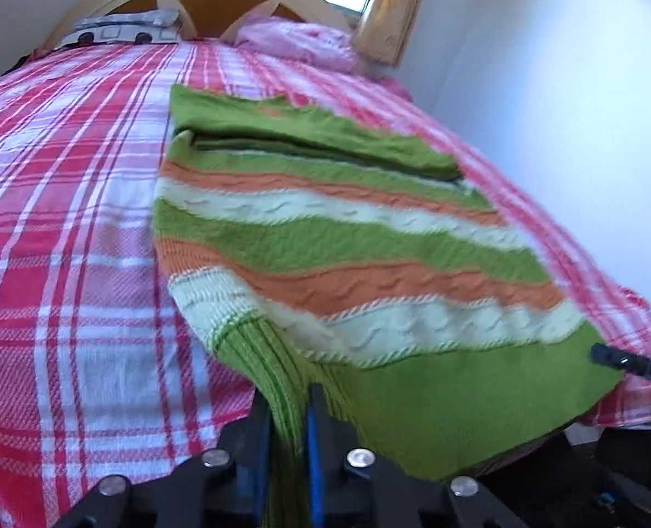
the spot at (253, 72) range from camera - 77.8 cm.
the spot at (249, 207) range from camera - 24.6 cm.
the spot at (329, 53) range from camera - 134.1 cm.
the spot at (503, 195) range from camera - 57.2 cm.
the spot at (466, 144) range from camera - 91.1 cm.
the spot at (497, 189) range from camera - 59.8 cm.
